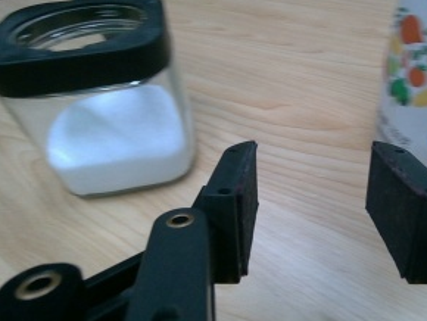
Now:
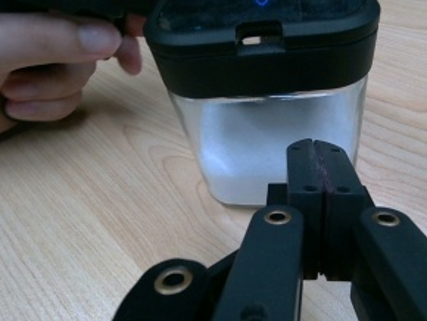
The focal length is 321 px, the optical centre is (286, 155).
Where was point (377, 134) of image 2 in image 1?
[227, 128]
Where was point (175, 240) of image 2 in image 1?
[33, 225]
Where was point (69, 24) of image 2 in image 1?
out of view
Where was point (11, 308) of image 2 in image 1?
out of view
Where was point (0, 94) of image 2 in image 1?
out of view
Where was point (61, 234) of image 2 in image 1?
out of view
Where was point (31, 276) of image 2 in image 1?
out of view
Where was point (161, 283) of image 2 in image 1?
on the gripper
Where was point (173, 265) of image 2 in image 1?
on the gripper
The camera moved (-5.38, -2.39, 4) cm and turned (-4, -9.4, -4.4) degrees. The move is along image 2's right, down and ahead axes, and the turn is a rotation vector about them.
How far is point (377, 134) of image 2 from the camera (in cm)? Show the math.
Match in image 1: (227, 128)
Lens distortion: small
Without the rotation = (227, 128) rotated by (4, 9.4, 4.4) degrees = (283, 103)
Shift in x = 283 − 377 = -94 px
Pixels from centre = 283 − 286 = -3 px
Depth = (focal length × move right − pixels from centre × move ahead) / shift = (321 × (-5.38) − (-3) × 4) / (-94) = (-1726.98 − (-12)) / (-94) = -1714.98 / (-94) = 18.2 cm
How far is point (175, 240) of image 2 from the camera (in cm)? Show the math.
Match in image 1: (33, 225)
Lens distortion: small
Without the rotation = (33, 225) rotated by (4, 9.4, 4.4) degrees = (108, 180)
Shift in x = 108 − 175 = -67 px
Pixels from centre = 108 − 286 = -178 px
Depth = (focal length × move right − pixels from centre × move ahead) / shift = (321 × (-5.38) − (-178) × 4) / (-67) = (-1726.98 − (-712)) / (-67) = -1014.98 / (-67) = 15.1 cm
